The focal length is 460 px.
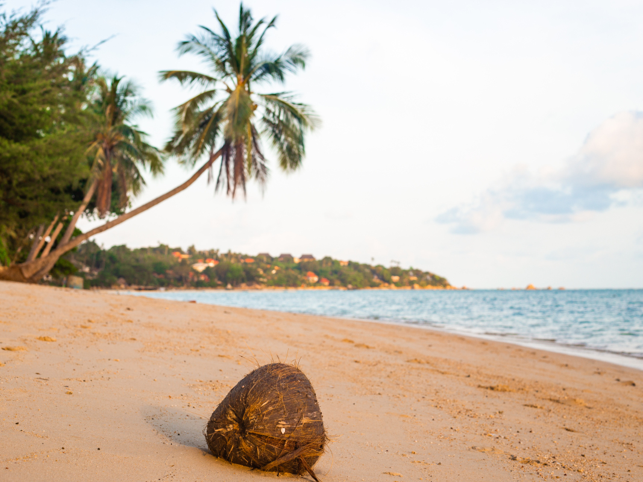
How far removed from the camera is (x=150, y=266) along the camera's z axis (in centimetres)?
7538

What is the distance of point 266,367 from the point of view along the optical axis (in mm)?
2904

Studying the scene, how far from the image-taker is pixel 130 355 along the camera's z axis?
5319 mm

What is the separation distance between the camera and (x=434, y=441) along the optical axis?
3.89 meters

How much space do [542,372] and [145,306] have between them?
333 inches

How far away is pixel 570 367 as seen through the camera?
32.4ft

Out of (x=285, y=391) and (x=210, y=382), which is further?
(x=210, y=382)

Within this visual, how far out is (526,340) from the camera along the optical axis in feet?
51.9

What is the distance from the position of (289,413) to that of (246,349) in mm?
4474

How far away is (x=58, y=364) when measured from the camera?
14.5 feet

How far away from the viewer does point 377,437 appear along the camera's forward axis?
12.5ft

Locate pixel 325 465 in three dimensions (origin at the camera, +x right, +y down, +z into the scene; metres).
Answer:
(0.03, 1.52, 3.08)

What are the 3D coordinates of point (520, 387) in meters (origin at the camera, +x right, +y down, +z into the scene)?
(3.02, 2.21, 6.87)

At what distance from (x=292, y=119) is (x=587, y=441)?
550 inches

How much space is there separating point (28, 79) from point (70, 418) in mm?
14047

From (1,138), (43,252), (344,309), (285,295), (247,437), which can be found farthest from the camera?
(285,295)

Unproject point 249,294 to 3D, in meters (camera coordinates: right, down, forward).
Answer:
(-11.95, 9.00, 75.99)

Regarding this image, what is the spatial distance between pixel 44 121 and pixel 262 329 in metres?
10.3

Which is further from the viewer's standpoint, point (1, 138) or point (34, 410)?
point (1, 138)

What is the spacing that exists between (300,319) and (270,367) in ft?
39.6

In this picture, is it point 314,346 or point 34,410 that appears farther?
point 314,346

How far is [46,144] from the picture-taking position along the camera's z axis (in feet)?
45.1

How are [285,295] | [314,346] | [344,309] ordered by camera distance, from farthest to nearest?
[285,295], [344,309], [314,346]
